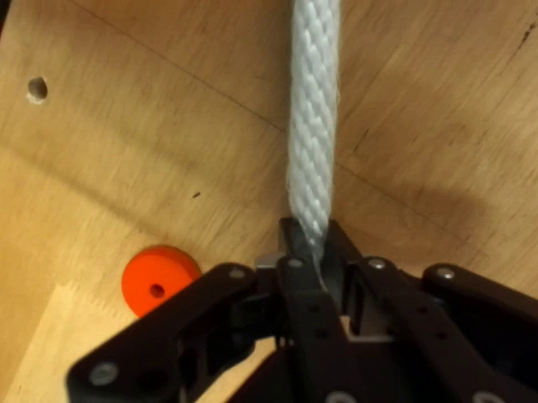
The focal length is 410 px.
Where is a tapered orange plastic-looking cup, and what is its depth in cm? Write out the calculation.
Position in the image: (161, 272)
Endpoints: (123, 296), (186, 253)
Apparent size = √((186 − 123)² + (296 − 253)²) = 76 px
Actual size ≈ 3.8 cm
Distance from the camera = focal length × actual size / apparent size = 410 × 3.8 / 76 = 20.5 cm
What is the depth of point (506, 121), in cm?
15.3
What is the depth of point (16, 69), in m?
0.184
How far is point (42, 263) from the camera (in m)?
0.213
